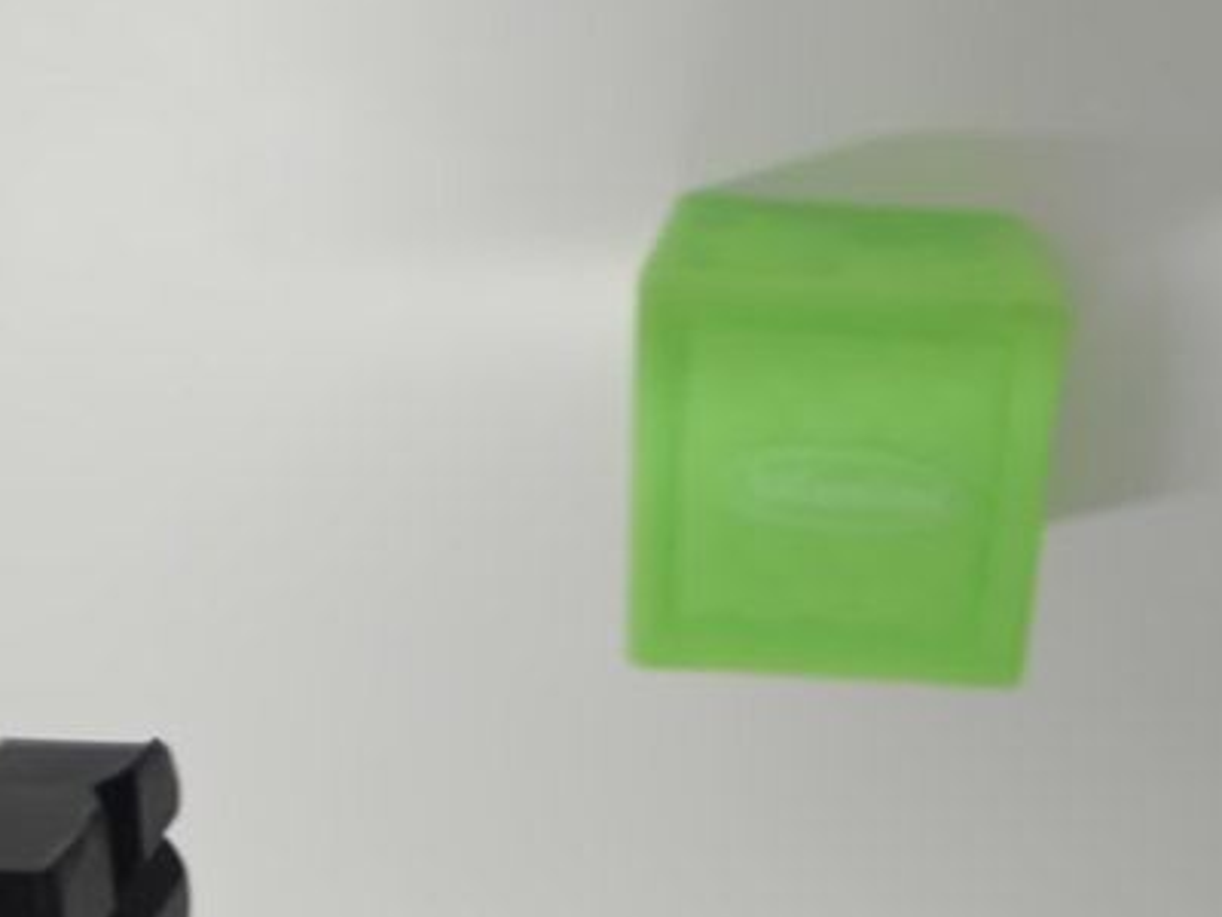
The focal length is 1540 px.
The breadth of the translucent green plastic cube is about 2.0 in.
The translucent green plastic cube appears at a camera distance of 7.6 in.
